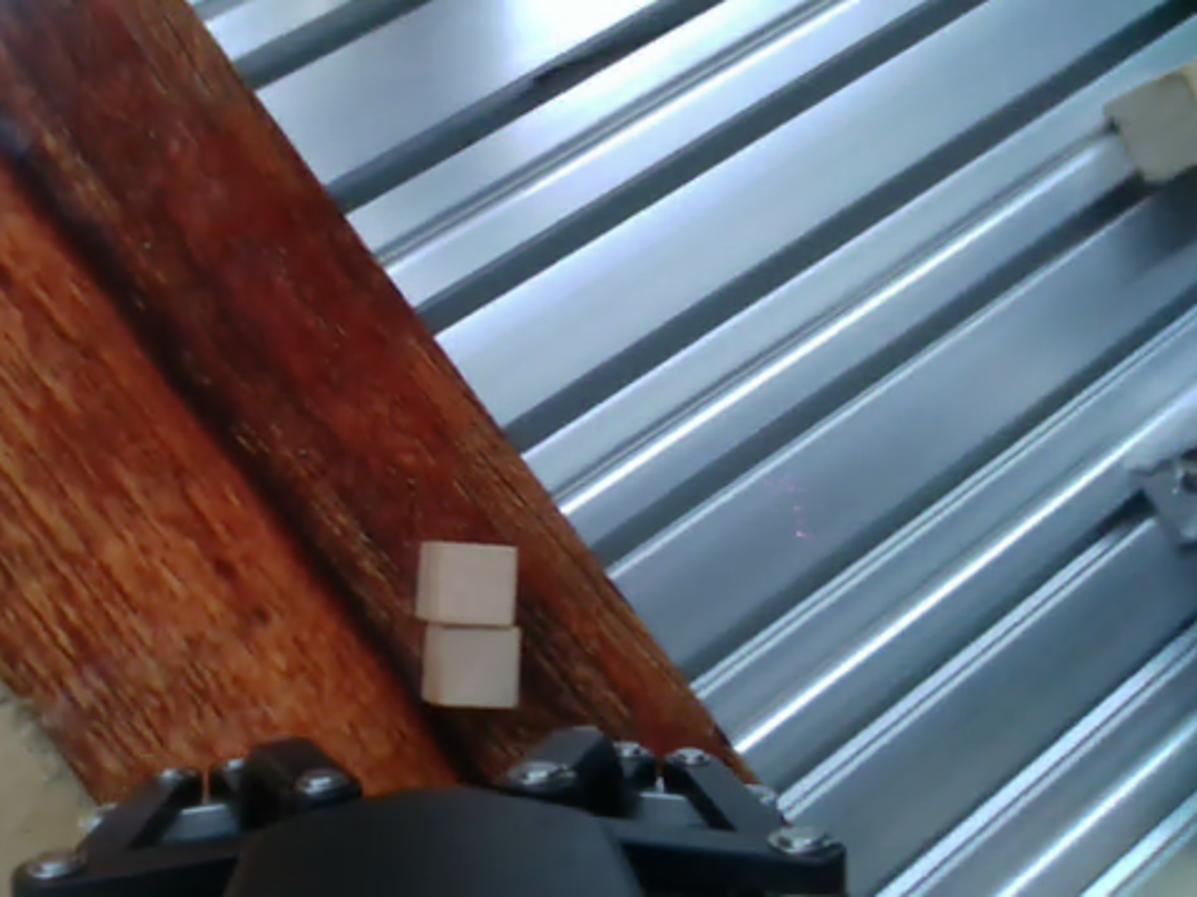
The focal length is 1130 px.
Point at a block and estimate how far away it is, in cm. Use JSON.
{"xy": [469, 570], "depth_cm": 26.5}
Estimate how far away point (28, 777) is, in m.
0.267
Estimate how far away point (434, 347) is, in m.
0.282
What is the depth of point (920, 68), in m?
0.300
